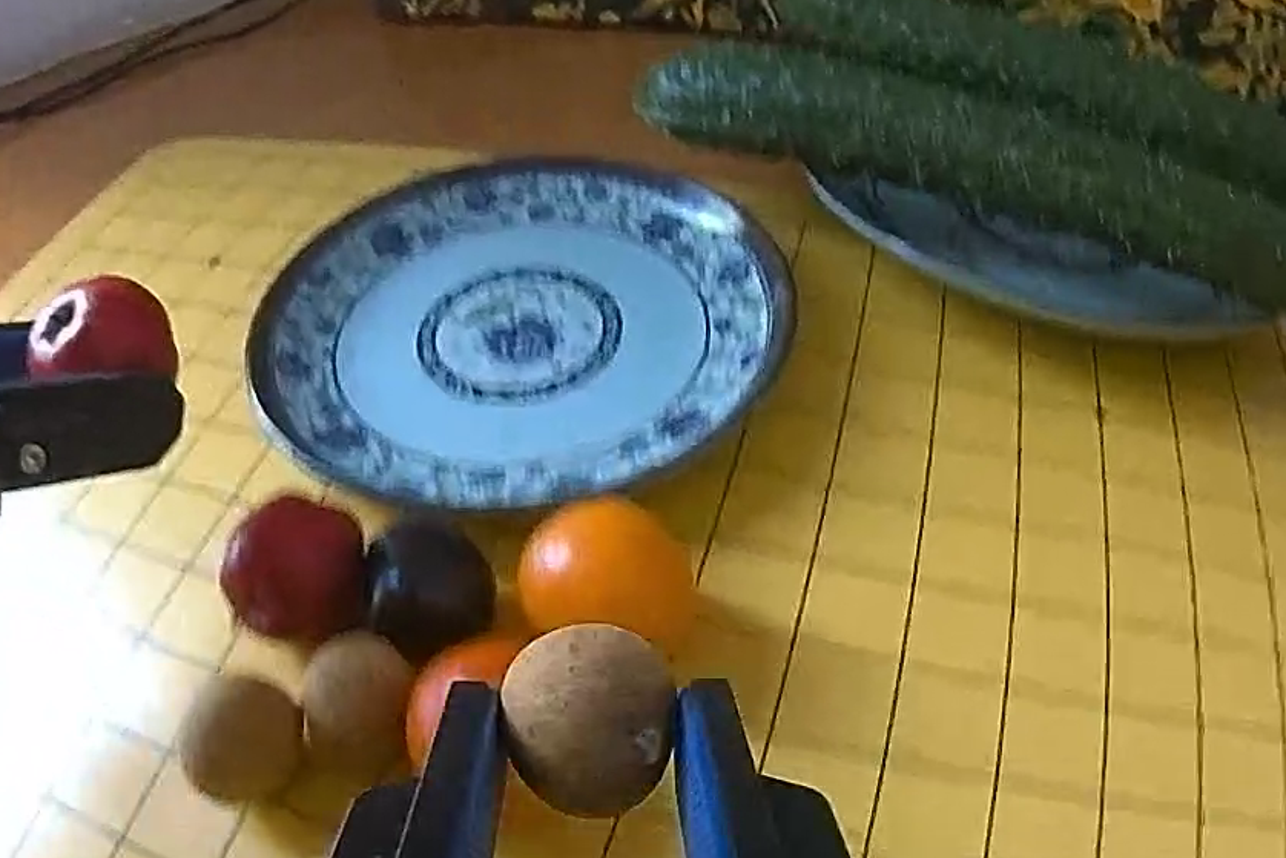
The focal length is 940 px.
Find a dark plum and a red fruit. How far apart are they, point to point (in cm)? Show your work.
Dark plum: pixel (428, 584), depth ≈ 18.1 cm
Red fruit: pixel (290, 568), depth ≈ 18.1 cm
Gap in the image plane ≈ 2.9 cm
Depth gap = 18.1 - 18.1 = 0.0 cm
Straight-line distance = sqrt(gap in the image plane^2 + depth gap^2) = sqrt(2.9^2 + 0.0^2) = 2.9 cm
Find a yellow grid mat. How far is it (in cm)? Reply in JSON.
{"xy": [1055, 588], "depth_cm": 19.7}
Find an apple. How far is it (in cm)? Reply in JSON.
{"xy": [103, 327], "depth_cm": 15.8}
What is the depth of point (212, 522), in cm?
22.4
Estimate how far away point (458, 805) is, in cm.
9.3
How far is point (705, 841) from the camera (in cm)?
9.0
